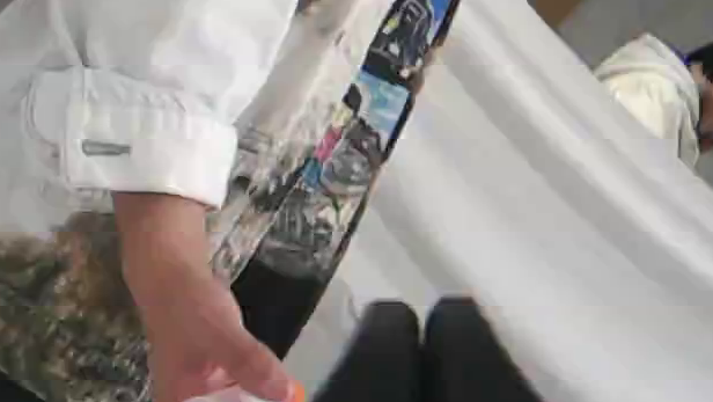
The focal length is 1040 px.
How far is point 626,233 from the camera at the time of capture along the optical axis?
100.7cm

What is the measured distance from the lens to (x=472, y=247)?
38.45 inches

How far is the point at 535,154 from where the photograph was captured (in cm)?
98.7

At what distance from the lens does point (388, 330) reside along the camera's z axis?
10.9 cm

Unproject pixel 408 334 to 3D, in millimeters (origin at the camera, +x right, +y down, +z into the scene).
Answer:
(5, 14, 108)

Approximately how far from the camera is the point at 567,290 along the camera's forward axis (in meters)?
1.011

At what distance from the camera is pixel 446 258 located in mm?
967

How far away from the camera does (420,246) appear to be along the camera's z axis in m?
0.962

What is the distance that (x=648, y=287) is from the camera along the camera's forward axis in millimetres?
1020

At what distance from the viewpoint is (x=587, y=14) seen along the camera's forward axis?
3.891 m
